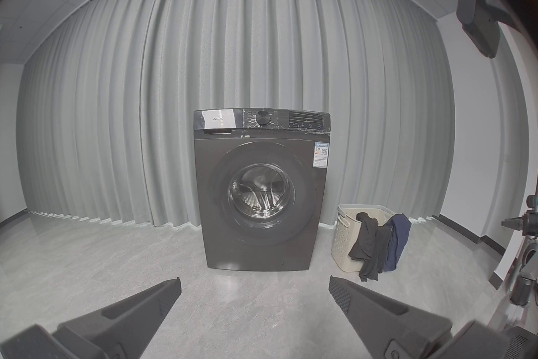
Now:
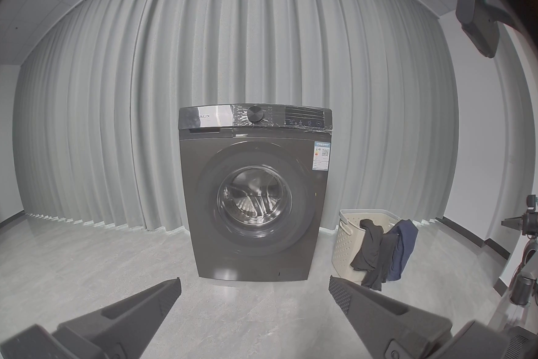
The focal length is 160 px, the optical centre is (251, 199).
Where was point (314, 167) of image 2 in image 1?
[314, 165]
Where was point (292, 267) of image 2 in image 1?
[294, 257]
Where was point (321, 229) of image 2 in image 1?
[321, 224]
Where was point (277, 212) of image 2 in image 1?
[280, 207]
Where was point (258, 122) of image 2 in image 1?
[266, 125]
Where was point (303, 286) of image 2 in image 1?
[305, 275]
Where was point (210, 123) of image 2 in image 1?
[222, 125]
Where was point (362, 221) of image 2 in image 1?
[358, 214]
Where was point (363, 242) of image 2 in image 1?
[359, 234]
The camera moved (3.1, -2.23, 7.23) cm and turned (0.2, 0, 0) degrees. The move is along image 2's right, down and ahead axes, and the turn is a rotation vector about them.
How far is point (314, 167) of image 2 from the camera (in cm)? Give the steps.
Same point in image 1: (314, 165)
Lens distortion: small
With the camera's turn undone = (314, 165) rotated by (-0.2, 0, 0) degrees = (314, 166)
Shift in y = 166 - 167 = -1 px, too small to triangulate
Depth ≈ 58.3 cm
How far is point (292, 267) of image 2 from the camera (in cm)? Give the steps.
Same point in image 1: (294, 257)
Lens distortion: small
With the camera's turn undone = (294, 257) rotated by (-0.2, 0, 0) degrees = (294, 258)
Shift in y = 258 - 267 = -9 px, too small to triangulate
Depth ≈ 74.5 cm
